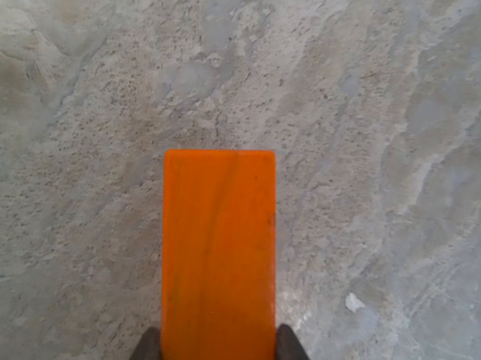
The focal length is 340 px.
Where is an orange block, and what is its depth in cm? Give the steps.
Position in the image: (217, 249)
Endpoints: (162, 292), (274, 293)
Apparent size = √((274 − 162)² + (293 − 292)²) = 112 px
Actual size ≈ 3.2 cm
Distance from the camera = focal length × actual size / apparent size = 340 × 3.2 / 112 = 9.7 cm
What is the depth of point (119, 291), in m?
0.110
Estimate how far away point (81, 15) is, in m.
0.115
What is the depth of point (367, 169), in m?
0.125
